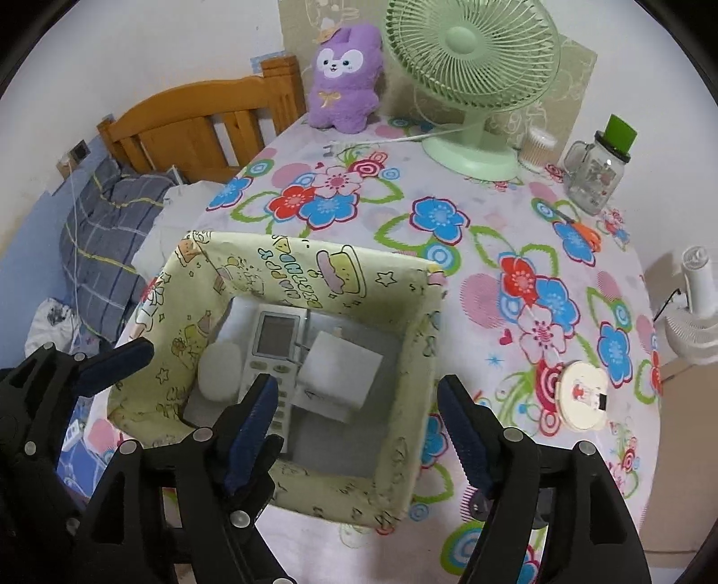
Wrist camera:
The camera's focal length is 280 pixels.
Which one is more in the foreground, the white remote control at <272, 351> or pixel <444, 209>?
white remote control at <272, 351>
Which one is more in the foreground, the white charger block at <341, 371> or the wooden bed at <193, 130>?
white charger block
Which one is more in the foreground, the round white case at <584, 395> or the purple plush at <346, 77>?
round white case
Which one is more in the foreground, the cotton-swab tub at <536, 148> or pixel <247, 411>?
pixel <247, 411>
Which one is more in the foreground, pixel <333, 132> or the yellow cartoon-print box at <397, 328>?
yellow cartoon-print box at <397, 328>
